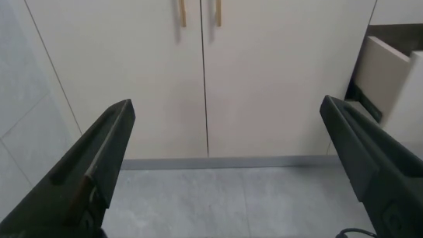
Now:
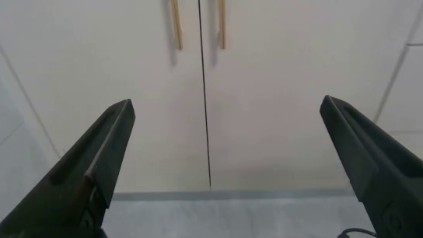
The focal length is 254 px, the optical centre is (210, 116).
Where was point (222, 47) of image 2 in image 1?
[219, 25]
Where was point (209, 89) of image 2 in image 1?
[207, 61]
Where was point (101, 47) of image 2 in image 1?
[120, 24]
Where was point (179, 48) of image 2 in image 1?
[183, 26]
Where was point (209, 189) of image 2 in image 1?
[207, 155]
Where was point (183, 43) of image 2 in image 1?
[187, 21]
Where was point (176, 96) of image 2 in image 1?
[180, 68]
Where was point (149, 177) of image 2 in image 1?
[155, 144]
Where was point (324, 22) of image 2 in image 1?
[300, 5]
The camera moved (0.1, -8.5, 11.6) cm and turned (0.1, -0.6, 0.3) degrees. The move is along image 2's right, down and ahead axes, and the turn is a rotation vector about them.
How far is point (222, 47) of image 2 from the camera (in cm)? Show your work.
Same point in image 1: (219, 25)
Lens distortion: small
Corrected for the turn = (219, 25) rotated by (-0.1, 0.6, -0.3) degrees = (221, 25)
Disparity in y = 25 - 47 = -22 px
Pixels from centre = 25 - 116 = -91 px
Depth = (focal length × move down - pixels from centre × move ahead) / disparity = (254 × (-8.5) - (-91) × 11.6) / (-22) = (-2159 - (-1055.6)) / (-22) = -1103.4 / (-22) = 50.2 cm
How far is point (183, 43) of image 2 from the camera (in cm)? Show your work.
Same point in image 1: (187, 21)
Lens distortion: small
Corrected for the turn = (187, 21) rotated by (-0.1, 0.6, -0.3) degrees = (189, 22)
Disparity in y = 22 - 43 = -21 px
Pixels from centre = 22 - 116 = -94 px
Depth = (focal length × move down - pixels from centre × move ahead) / disparity = (254 × (-8.5) - (-94) × 11.6) / (-21) = (-2159 - (-1090.4)) / (-21) = -1068.6 / (-21) = 50.9 cm
